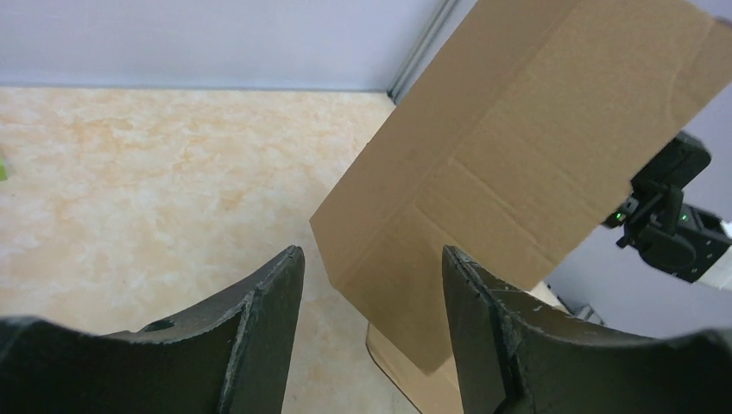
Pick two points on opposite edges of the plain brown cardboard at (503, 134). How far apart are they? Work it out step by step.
Real span ≈ 10.7 cm
Edge pixels: (428, 67), (600, 221)
Apparent span = √((600 - 428)² + (221 - 67)²) = 231 px
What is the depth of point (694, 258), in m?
0.367
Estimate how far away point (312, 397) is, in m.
0.433
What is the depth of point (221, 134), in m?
0.628
